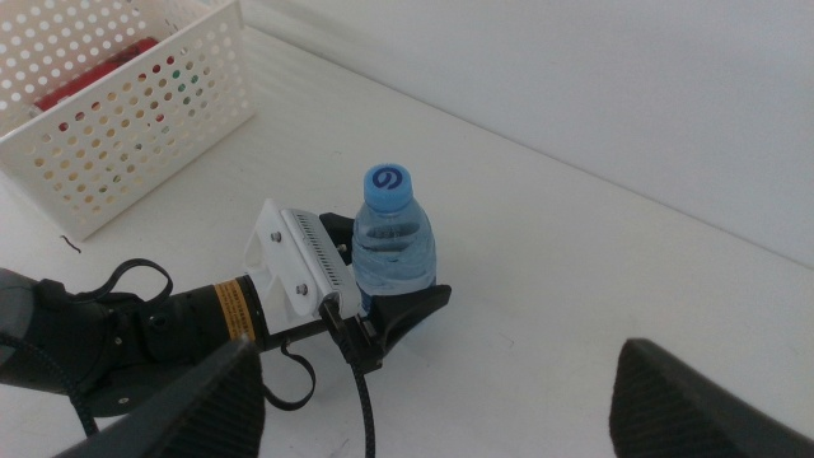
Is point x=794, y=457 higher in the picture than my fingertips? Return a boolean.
False
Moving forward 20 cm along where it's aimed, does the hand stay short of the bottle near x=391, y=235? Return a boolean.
True
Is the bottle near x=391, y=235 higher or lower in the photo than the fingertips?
Higher
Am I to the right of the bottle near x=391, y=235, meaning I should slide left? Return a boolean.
True
